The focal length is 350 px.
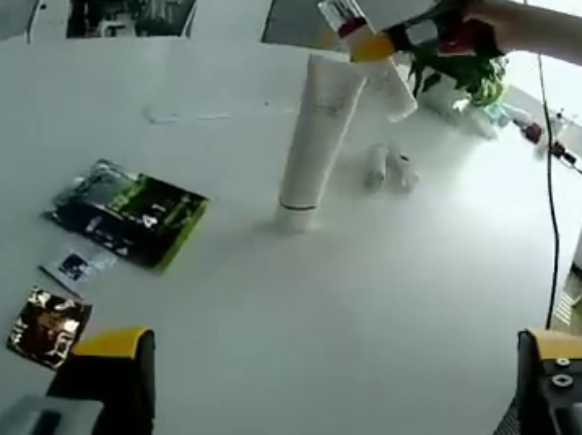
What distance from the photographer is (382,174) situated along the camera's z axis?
47.5cm

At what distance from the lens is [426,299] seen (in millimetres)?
334

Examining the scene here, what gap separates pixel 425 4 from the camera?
2.23 m

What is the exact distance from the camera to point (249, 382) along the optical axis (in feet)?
0.76

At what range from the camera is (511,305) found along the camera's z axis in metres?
0.35

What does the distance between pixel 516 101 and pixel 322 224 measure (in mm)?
2326

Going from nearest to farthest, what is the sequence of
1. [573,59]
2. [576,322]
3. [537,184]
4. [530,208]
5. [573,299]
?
[573,59] < [530,208] < [537,184] < [576,322] < [573,299]

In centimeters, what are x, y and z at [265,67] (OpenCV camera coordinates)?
(-7.8, -40.8, 87.8)

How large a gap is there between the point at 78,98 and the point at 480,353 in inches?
27.04

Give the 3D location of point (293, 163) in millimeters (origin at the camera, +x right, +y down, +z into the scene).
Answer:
(2, -52, 327)

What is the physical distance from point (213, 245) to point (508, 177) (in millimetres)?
706

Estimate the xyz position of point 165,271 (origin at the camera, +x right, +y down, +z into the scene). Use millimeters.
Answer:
(-113, 50, 290)

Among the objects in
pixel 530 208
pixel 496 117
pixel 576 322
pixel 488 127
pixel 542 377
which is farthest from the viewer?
pixel 576 322

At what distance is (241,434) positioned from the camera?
0.20m

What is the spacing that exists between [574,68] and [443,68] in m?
1.64

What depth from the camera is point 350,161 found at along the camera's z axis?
546 millimetres

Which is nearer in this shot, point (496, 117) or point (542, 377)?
point (542, 377)

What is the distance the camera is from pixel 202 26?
8.160 feet

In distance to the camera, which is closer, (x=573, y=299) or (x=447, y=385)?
(x=447, y=385)

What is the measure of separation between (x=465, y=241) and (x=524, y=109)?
2.15 metres

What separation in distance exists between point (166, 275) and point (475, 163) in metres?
0.70

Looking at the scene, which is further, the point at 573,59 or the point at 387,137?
the point at 387,137

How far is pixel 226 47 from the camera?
3.168 feet
